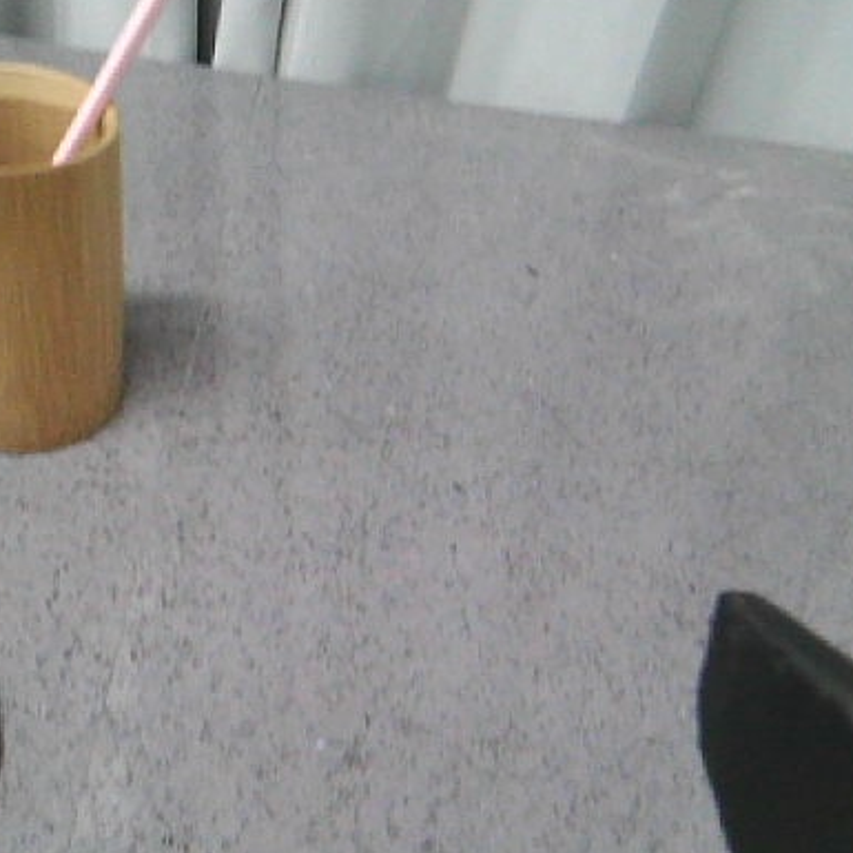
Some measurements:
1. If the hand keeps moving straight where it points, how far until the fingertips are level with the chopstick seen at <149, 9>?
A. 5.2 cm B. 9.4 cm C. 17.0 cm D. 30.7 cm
D. 30.7 cm
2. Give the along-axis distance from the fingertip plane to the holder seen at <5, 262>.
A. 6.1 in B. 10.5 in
B. 10.5 in
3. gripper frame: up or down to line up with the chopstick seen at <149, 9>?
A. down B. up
B. up
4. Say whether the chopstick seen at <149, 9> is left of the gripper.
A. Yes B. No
A. Yes
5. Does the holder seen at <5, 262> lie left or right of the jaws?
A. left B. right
A. left
